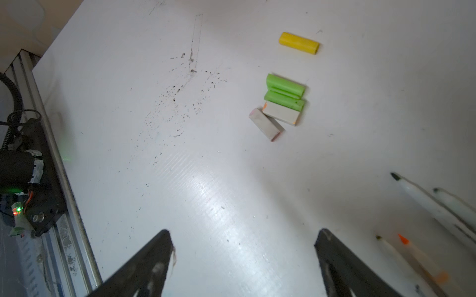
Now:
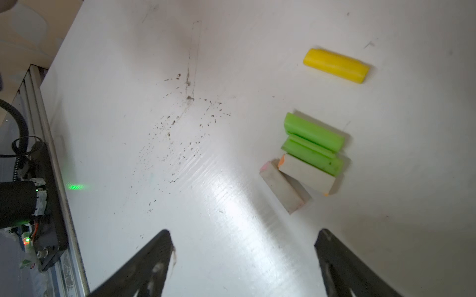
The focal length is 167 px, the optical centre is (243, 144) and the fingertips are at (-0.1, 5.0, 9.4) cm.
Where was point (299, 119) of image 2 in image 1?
[276, 77]
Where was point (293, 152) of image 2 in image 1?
[272, 99]
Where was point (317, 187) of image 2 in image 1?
[288, 119]
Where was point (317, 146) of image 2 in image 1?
[288, 93]
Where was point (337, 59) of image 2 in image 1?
[299, 38]
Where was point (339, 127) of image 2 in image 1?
[302, 82]
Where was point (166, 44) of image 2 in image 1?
[171, 31]
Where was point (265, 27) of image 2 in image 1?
[251, 19]
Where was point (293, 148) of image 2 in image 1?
[272, 96]
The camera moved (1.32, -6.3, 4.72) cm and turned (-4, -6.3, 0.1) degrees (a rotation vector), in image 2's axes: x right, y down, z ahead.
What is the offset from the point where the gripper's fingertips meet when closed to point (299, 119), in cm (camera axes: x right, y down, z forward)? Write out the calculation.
Match in image 1: (276, 77)
Lens distortion: small, but non-square pixels can throw off triangulation
Depth by eye ≈ 12.3 cm
Right of the camera = (x - centre x) * depth / focal length = (299 - 243) * 12.3 / 167 = 4.1 cm
Down from the camera = (y - centre y) * depth / focal length = (119 - 144) * 12.3 / 167 = -1.8 cm
From the fingertips = (right, down, depth) - fingertips = (4.1, -1.8, 12.3) - (-0.1, 5.0, 9.4) = (4.2, -6.8, 2.9) cm
Would the fingertips close on that exact spot? no
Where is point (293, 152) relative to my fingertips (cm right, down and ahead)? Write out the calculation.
Match in image 1: (272, 99)
Lens distortion: small
With the camera's turn undone = (272, 99) rotated by (4, 6.3, -0.1) degrees = (292, 85)
Disparity in y = 85 - 152 = -67 px
Pixels from centre = 85 - 144 = -59 px
Depth = (focal length * move down - pixels from centre * move ahead) / disparity = (167 * (-6.3) - (-59) * 4.72) / (-67) = (-1052.1 - (-278.48)) / (-67) = -773.62 / (-67) = 11.5 cm
Right of the camera = (x - centre x) * depth / focal length = (293 - 243) * 11.5 / 167 = 3.4 cm
Down from the camera = (y - centre y) * depth / focal length = (152 - 144) * 11.5 / 167 = 0.6 cm
From the fingertips = (right, down, depth) - fingertips = (3.4, 0.6, 11.5) - (-0.1, 5.0, 9.4) = (3.5, -4.4, 2.1) cm
Would the fingertips close on that exact spot? no
